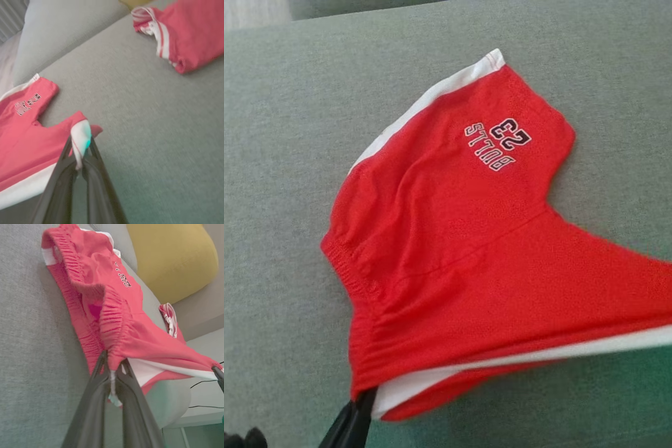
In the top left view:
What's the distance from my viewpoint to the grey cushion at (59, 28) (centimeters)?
63.4 centimeters from the camera.

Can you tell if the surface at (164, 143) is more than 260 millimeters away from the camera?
no

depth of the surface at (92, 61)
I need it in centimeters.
Approximately 33.3 centimeters.

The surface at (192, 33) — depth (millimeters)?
Roughly 242 millimeters from the viewpoint.

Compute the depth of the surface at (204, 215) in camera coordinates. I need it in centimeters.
The camera is 14.7 centimeters from the surface at (204, 215).

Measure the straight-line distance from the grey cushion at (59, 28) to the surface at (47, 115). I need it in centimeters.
My estimate is 51.5 centimeters.

